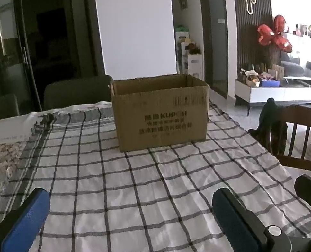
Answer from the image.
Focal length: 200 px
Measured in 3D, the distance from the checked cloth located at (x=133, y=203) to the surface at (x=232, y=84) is 2786 mm.
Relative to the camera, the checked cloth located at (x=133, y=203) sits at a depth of 332 mm.
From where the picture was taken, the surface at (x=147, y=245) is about 255 mm away.
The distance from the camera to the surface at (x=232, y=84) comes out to 2740 mm.
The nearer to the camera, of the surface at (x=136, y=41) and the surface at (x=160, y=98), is the surface at (x=160, y=98).
